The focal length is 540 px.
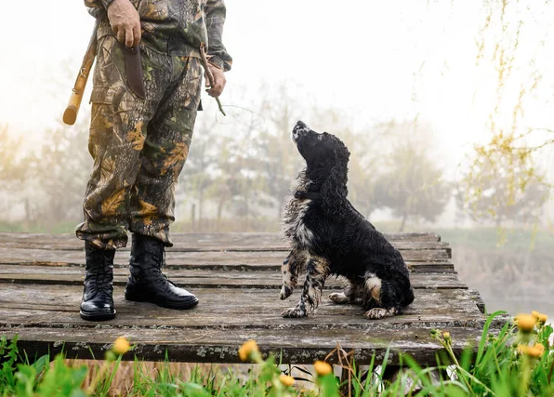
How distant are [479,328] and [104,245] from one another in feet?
5.37

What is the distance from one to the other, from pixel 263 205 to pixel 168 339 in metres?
6.13

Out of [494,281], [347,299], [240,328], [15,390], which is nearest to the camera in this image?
[15,390]

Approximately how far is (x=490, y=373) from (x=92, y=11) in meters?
2.15

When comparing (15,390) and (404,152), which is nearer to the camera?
(15,390)

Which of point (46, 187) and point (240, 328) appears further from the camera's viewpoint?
point (46, 187)

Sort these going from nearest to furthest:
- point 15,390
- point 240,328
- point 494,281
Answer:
point 15,390 → point 240,328 → point 494,281

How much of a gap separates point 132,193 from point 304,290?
3.14 ft

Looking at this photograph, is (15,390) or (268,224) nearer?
(15,390)

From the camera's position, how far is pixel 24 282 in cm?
321

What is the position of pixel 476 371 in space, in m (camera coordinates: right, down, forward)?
(0.62, 0.54, 1.68)

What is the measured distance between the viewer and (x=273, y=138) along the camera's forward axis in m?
7.89

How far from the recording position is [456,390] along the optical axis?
1.12 metres

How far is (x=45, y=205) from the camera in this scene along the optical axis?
8086 mm

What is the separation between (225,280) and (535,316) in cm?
189

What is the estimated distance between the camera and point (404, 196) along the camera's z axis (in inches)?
332

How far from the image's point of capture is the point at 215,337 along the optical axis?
205cm

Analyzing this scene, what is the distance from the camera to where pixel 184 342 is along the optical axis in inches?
78.3

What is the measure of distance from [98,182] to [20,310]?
731mm

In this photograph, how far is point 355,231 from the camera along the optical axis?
7.84 ft

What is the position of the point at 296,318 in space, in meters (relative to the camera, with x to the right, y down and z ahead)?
(0.09, 0.51, 2.31)

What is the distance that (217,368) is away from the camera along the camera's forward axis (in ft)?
7.25

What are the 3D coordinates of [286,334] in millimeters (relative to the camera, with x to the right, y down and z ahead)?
(38, 525, 2089)
